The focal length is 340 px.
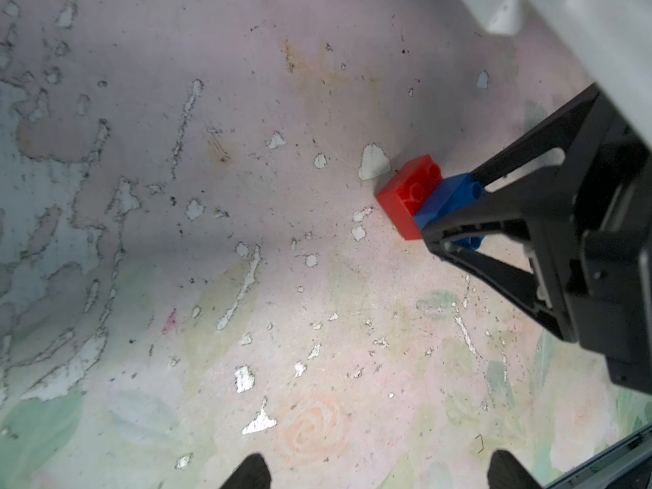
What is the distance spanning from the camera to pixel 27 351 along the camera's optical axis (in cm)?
14.2

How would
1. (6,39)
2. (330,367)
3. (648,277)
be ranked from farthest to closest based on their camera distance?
(330,367) > (6,39) > (648,277)

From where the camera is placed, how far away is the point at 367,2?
0.604 feet

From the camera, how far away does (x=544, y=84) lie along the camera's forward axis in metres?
0.236

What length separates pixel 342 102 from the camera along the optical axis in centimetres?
18.1

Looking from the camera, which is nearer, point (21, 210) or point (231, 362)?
point (21, 210)

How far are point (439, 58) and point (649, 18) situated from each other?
15.2 cm

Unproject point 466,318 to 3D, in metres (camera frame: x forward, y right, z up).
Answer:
(0.219, 0.097, -0.048)

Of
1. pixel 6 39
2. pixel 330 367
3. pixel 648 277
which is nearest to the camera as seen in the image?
pixel 648 277

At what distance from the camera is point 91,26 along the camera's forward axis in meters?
0.146

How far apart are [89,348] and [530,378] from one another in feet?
0.924

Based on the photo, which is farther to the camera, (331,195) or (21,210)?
(331,195)

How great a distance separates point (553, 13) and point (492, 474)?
9.9cm

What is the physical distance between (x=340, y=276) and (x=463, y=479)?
0.173 m

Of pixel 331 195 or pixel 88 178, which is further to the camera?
pixel 331 195

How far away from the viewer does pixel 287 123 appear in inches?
6.75

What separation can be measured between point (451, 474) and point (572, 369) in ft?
0.487

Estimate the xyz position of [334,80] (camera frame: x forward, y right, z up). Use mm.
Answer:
(179, 6, 78)

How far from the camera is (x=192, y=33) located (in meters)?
0.157

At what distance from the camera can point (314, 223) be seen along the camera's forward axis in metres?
0.178

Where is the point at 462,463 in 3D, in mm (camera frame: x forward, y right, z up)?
(223, 98, -147)

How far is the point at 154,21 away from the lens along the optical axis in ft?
0.500

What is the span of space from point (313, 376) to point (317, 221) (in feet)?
0.252
